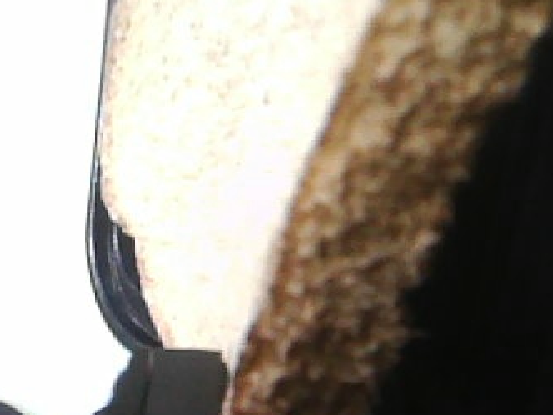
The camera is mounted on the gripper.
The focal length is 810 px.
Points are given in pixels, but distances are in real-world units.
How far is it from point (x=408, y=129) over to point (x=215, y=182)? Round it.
About 8 centimetres
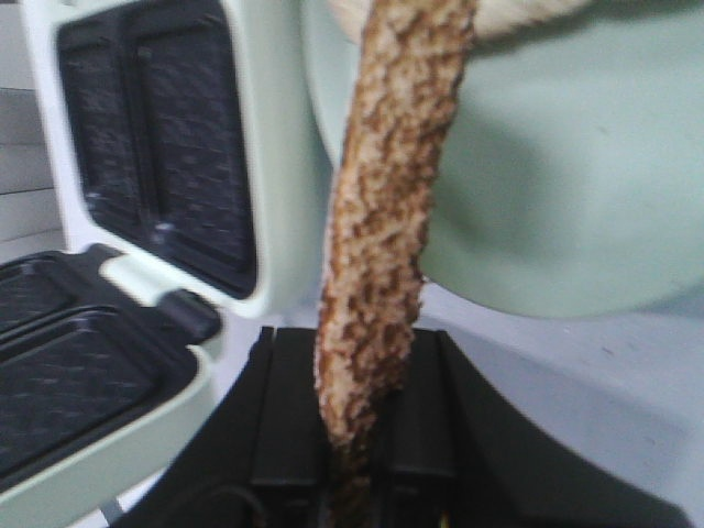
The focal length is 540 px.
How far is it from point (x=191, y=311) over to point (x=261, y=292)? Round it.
About 6 centimetres
